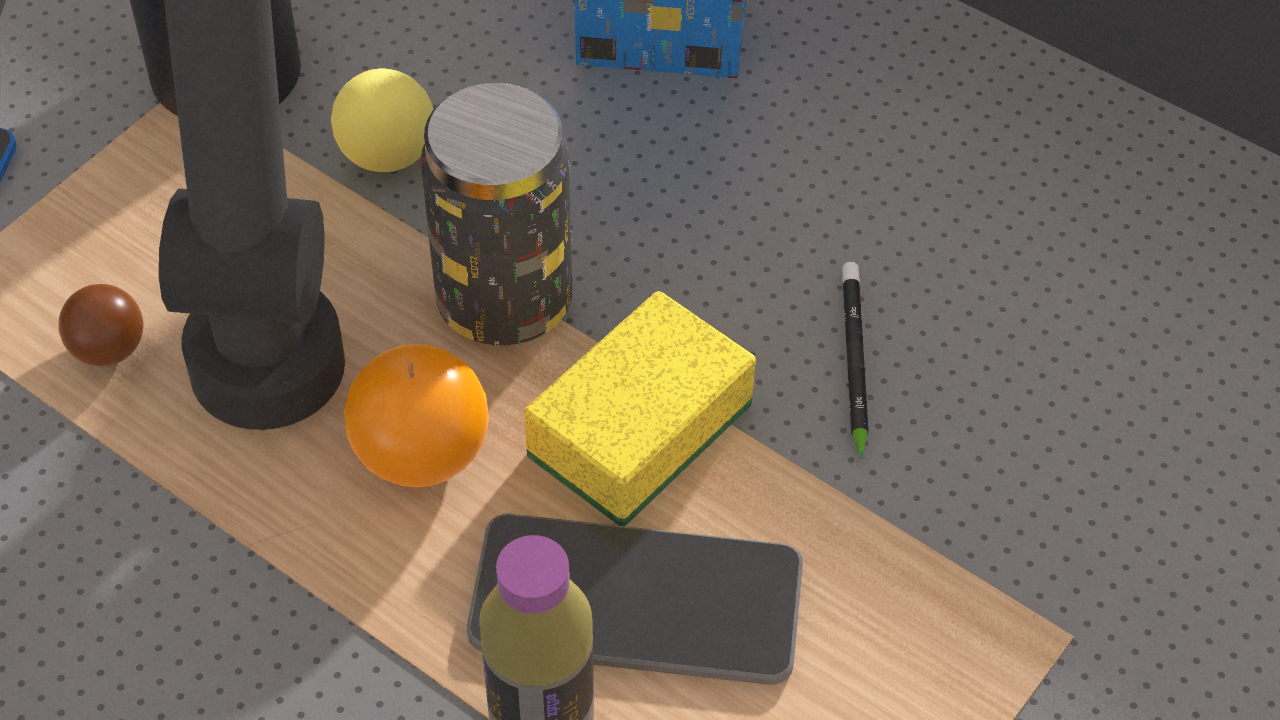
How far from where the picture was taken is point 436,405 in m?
1.038

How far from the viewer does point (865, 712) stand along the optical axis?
1010mm

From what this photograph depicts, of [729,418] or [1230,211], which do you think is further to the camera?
[1230,211]

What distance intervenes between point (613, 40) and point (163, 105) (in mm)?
261

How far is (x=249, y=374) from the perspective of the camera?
1081mm

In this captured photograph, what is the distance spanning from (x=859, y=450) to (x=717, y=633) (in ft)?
0.433

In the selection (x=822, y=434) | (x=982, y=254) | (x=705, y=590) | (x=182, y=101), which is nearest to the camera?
(x=182, y=101)

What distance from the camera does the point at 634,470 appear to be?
1.042 m

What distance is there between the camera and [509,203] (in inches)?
41.15

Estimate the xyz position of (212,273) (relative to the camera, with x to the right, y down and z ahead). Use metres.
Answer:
(-0.203, -0.041, 1.023)

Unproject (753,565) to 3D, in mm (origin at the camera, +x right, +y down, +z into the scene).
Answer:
(55, 100, 1048)

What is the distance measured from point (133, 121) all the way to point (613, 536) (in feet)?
1.300

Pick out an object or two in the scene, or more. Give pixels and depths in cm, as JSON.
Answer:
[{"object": "sponge", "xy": [639, 407], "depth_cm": 106.4}, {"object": "bottle", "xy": [537, 637], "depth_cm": 90.0}]

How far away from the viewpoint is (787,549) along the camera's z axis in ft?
3.457

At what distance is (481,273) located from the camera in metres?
1.083

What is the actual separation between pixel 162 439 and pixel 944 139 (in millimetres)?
468

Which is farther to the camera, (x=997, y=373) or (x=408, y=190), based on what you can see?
(x=408, y=190)

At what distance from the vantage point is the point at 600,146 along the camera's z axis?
4.017ft
